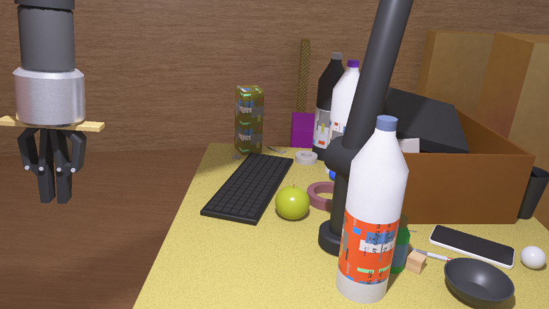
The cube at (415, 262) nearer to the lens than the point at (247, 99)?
yes
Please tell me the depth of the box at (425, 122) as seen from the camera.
Close to 109.9 cm.
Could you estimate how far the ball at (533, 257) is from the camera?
About 79.4 cm from the camera.
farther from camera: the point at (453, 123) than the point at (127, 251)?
no
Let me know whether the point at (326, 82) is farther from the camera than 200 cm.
no
